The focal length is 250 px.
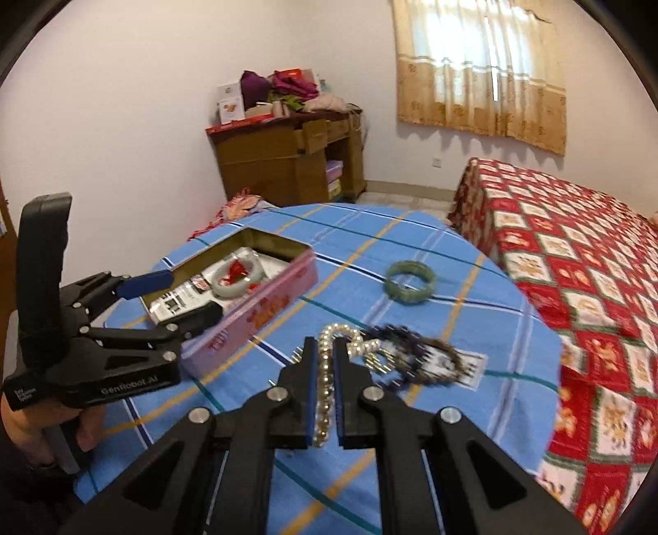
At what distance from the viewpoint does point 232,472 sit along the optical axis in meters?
0.045

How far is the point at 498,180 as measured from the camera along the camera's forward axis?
26.19 inches

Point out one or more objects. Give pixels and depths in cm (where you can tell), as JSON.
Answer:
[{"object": "blue plaid cloth", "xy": [411, 230], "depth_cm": 37.3}, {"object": "pearl necklace", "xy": [329, 370]}]

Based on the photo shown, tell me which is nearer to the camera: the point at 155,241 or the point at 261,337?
the point at 261,337

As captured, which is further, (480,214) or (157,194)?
(157,194)

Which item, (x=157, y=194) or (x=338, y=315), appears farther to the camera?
(x=157, y=194)

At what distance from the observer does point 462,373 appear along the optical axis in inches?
7.08

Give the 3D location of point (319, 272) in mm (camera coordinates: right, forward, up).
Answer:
(-2, 329, 11)

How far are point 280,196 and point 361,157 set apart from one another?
1.089 m

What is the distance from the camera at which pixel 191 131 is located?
3.539 feet

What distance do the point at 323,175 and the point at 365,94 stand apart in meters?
1.043

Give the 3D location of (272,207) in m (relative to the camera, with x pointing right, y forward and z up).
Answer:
(-0.265, 1.312, 0.398)

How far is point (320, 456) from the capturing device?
149 millimetres

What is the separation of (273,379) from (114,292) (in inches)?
6.25

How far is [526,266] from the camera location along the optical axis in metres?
0.302

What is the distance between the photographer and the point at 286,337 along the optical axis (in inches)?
9.87

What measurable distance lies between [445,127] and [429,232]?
1798 millimetres

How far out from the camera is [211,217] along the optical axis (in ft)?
4.580
